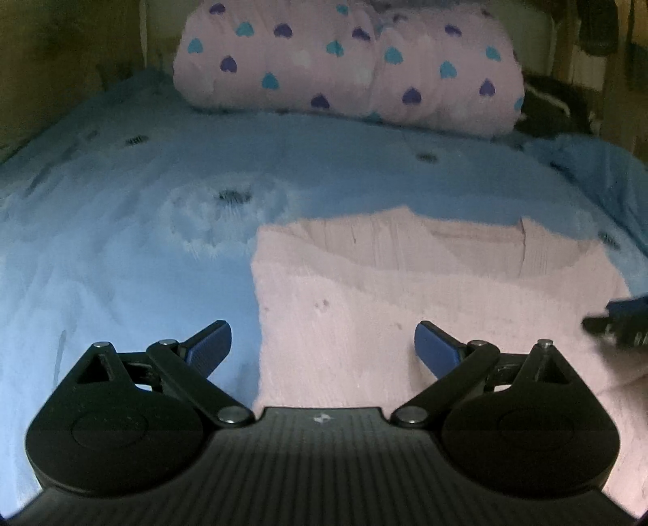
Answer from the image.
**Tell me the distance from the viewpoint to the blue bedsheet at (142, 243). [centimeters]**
roughly 27.4 cm

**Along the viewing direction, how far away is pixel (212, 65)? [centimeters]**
roughly 55.9 cm

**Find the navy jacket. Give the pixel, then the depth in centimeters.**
not in frame

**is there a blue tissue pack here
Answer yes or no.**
no

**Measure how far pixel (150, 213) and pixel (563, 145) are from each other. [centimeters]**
roughly 92.5 cm

